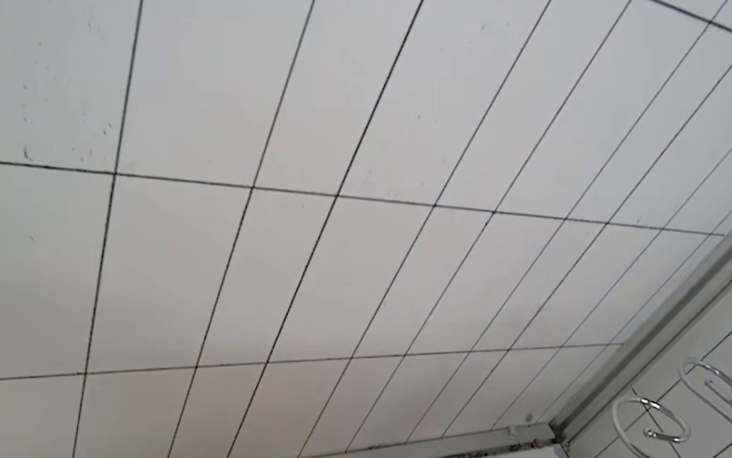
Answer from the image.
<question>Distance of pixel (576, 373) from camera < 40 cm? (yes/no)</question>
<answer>No</answer>
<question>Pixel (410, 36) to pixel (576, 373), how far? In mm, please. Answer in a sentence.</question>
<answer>Between pixel (410, 36) and pixel (576, 373), the distance is 516 mm.</answer>
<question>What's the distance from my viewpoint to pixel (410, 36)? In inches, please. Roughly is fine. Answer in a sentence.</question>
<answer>The camera sees pixel (410, 36) at a depth of 14 in.</answer>
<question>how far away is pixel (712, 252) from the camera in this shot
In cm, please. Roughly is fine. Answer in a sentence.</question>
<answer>The camera is separated from pixel (712, 252) by 65 cm.</answer>
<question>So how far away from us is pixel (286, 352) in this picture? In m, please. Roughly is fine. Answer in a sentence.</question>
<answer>The distance from the camera to pixel (286, 352) is 0.50 m.</answer>
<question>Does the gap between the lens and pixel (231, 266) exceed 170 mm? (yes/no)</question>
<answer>Yes</answer>
